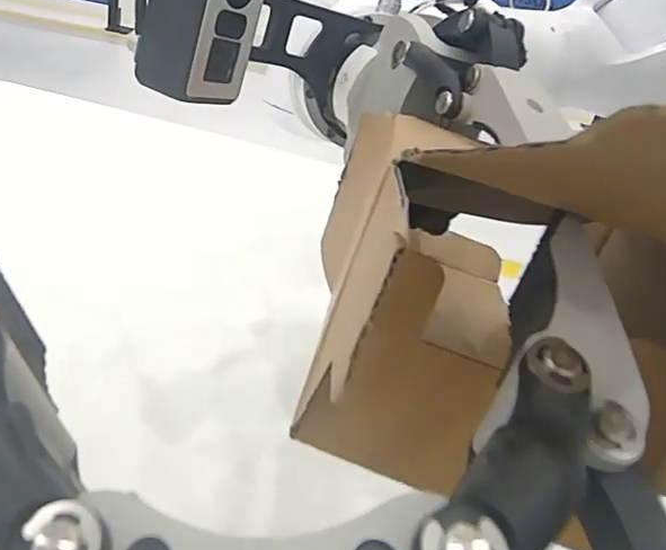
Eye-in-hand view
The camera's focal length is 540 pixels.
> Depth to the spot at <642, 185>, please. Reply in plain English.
The camera is 9.1 centimeters from the spot at <642, 185>.
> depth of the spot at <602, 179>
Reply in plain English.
9.3 centimeters.
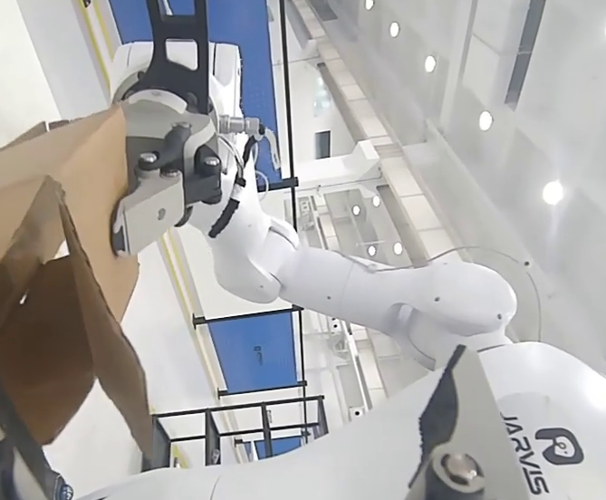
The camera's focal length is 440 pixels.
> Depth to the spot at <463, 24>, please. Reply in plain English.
The camera is 540.1 centimeters from the spot at <463, 24>.
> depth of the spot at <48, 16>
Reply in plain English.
207.3 centimeters.
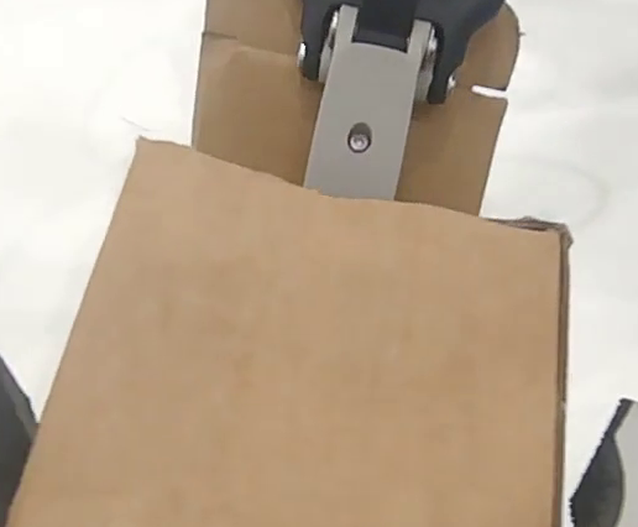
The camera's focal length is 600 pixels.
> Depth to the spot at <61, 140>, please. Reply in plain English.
The camera is 29.1 centimeters from the spot at <61, 140>.
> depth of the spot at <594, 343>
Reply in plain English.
22.2 centimeters.
